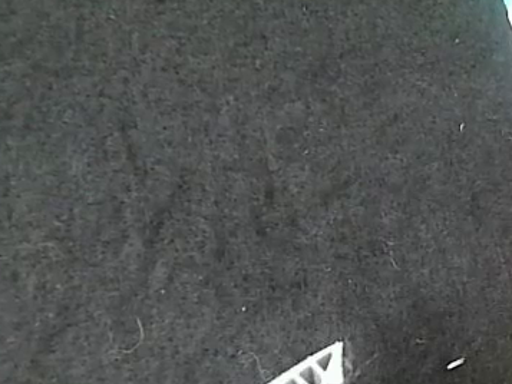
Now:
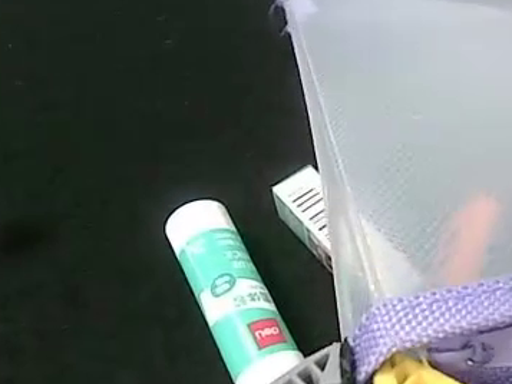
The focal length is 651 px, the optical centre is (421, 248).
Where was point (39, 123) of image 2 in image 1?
out of view
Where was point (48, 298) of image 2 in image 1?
out of view
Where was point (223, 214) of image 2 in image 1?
out of view
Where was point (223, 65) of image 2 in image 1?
out of view
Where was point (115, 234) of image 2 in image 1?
out of view
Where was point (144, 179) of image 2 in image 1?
out of view
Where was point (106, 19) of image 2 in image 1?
out of view
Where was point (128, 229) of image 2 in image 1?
out of view
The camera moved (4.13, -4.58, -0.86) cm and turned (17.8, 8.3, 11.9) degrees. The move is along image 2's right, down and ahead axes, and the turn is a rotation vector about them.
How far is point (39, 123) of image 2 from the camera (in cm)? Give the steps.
In image 1: out of view, so can't triangulate
Estimated depth ~ 24.9 cm
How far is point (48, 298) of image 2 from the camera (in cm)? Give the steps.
In image 1: out of view, so can't triangulate
Estimated depth ~ 20.9 cm
